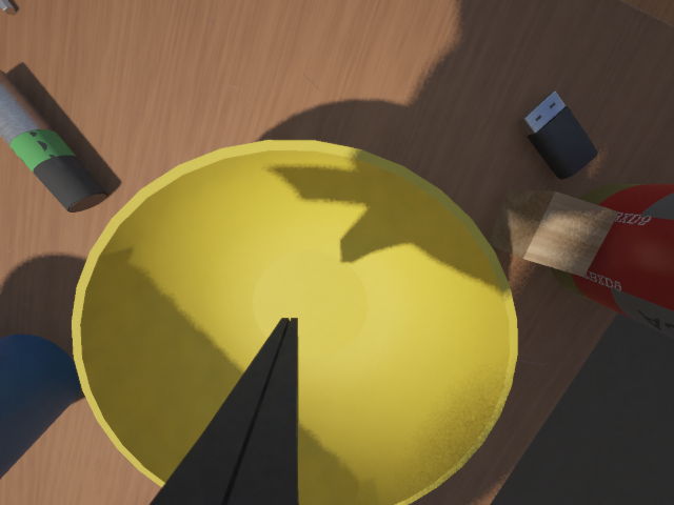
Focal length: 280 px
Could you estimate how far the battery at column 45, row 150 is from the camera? 0.127 metres
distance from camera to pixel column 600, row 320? 0.171 metres
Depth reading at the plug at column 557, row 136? 0.134 metres
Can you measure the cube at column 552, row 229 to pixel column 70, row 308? 0.259 metres
